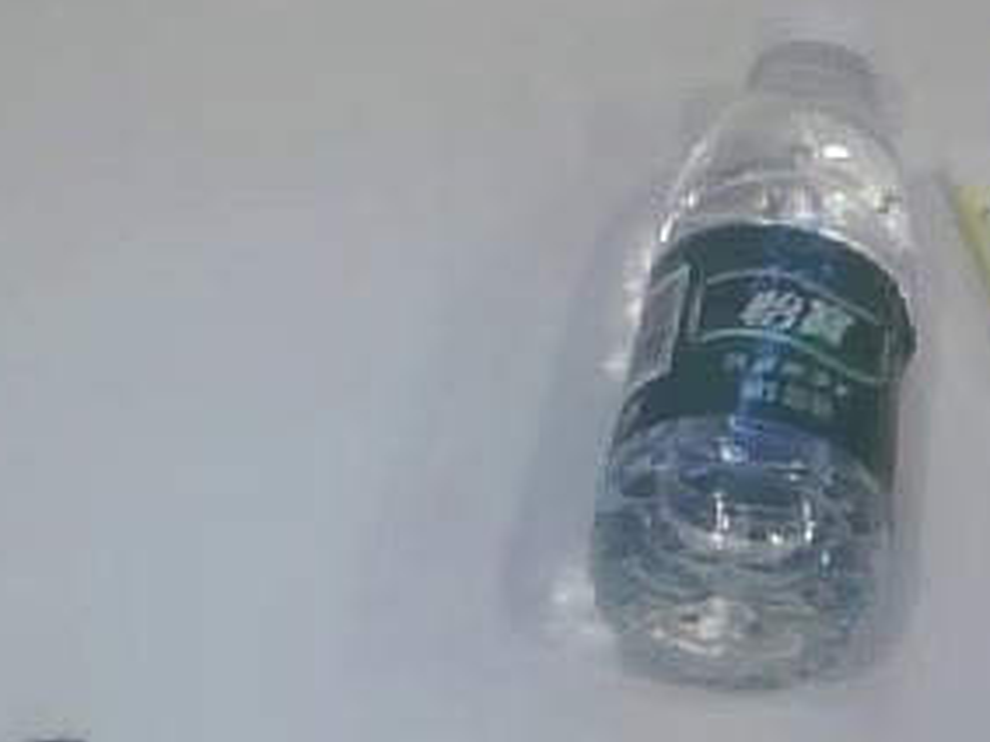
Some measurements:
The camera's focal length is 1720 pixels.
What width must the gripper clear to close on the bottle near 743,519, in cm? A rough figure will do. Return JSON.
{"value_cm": 6}

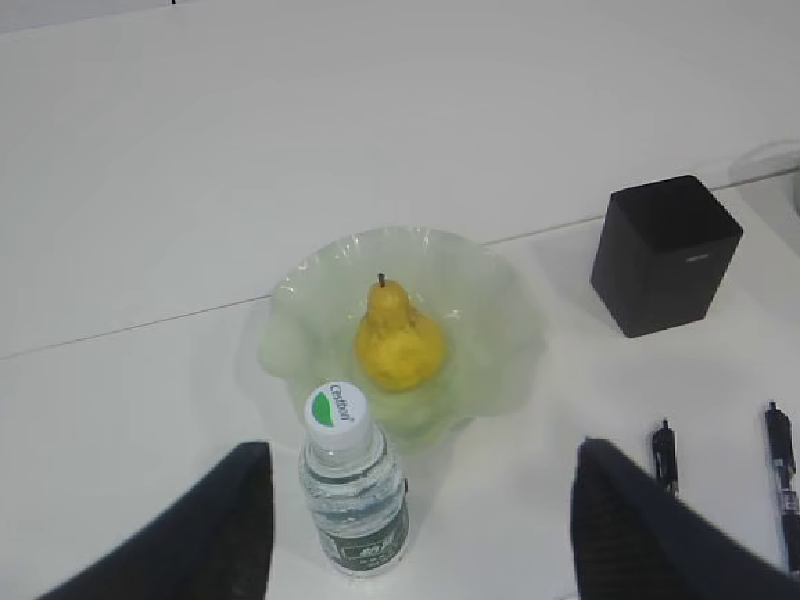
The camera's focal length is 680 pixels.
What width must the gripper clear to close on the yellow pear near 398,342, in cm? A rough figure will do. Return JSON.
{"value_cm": 7}

